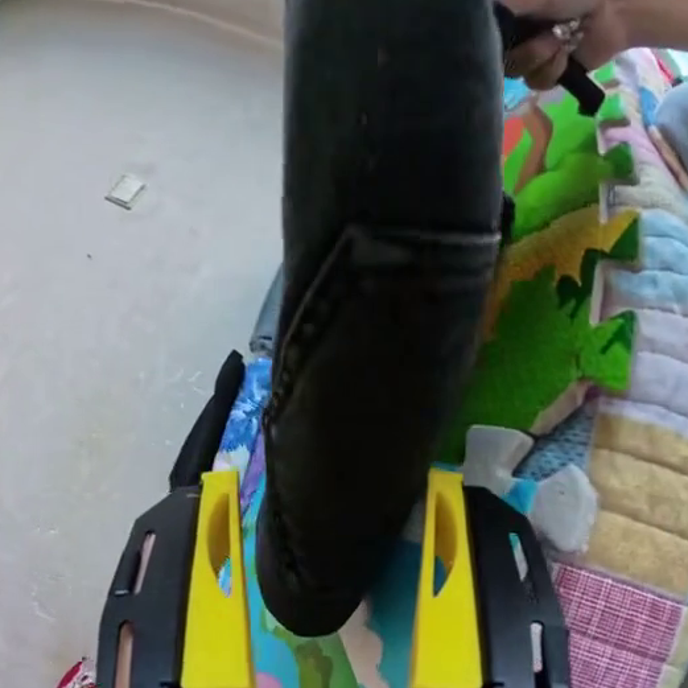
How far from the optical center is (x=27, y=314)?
1015mm

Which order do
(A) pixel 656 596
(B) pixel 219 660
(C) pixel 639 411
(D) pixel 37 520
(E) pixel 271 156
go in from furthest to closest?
(E) pixel 271 156 > (D) pixel 37 520 > (C) pixel 639 411 > (A) pixel 656 596 > (B) pixel 219 660

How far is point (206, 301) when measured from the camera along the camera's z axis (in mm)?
1284

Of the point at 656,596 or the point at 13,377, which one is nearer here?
the point at 656,596

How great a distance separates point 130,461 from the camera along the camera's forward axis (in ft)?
3.483

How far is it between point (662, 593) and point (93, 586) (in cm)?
144.9

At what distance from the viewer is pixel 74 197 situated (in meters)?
1.156

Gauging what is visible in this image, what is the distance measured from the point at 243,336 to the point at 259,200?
1.847 ft

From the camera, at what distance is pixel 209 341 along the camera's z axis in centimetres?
125.9

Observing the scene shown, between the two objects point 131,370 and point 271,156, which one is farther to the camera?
point 271,156

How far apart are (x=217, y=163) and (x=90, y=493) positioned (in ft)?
4.283

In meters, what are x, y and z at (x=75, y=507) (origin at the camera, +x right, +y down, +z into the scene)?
(-0.896, 0.473, 0.948)

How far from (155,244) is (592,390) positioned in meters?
1.378

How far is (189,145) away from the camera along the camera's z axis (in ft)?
4.507

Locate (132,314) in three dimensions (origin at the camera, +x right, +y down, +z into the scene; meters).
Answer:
(-0.707, -0.135, 1.168)

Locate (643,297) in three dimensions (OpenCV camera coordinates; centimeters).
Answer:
(21.3, -5.0, 22.4)

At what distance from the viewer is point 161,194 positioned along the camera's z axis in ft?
4.225

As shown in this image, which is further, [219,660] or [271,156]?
[271,156]

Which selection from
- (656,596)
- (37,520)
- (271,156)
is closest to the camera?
(656,596)

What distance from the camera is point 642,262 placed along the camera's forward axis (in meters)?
0.237

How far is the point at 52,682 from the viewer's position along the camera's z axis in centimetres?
68.7

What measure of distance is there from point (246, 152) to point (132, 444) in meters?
1.214

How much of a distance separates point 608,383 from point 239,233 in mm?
1379
